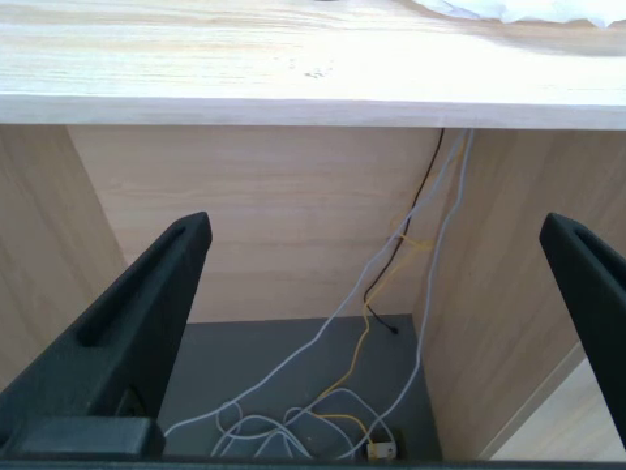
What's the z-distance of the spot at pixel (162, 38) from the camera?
27.1 centimetres.
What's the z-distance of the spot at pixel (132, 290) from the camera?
9.9 centimetres.
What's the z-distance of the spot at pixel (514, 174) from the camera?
65.5 centimetres.
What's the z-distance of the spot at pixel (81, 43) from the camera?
26.6 centimetres.
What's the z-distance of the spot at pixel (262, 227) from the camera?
98.5 centimetres.
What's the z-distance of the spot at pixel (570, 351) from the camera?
52.3 centimetres.
